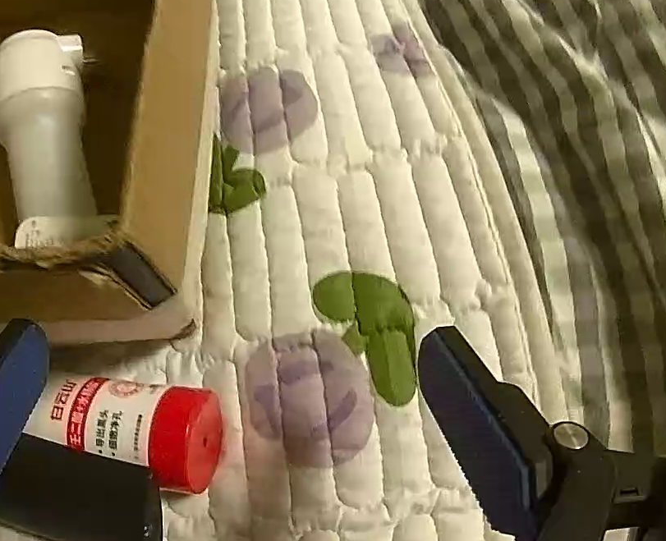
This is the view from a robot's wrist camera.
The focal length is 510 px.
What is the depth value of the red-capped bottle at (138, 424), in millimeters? 140mm
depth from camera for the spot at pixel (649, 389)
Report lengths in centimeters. 15.3cm
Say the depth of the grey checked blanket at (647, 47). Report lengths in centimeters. 17.8cm
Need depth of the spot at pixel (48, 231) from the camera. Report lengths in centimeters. 14.2cm
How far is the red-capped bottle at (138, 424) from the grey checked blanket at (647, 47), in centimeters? 24.7cm
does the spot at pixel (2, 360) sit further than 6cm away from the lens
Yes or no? yes
